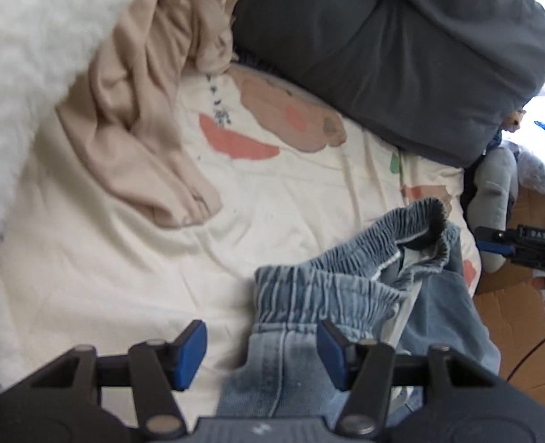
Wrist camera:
| camera range to the crumpled beige garment seen at x=140, y=113 | 17.4 cm |
| range to the grey plush toy seen at x=497, y=185 | 54.4 cm |
| the dark grey duvet seen at x=390, y=24 distance from viewpoint | 35.2 cm |
| farther object (the cream bear-print sheet seen at x=122, y=274 | point x=106, y=14) | The cream bear-print sheet seen at x=122, y=274 |
| the grey plush toy seen at x=497, y=185–point x=324, y=157 distance | 41.6 cm |
| depth at point x=43, y=38 | 6.4 cm |
| depth of point x=210, y=297 | 20.4 cm |
| point x=461, y=171 distance from viewpoint | 61.8 cm |
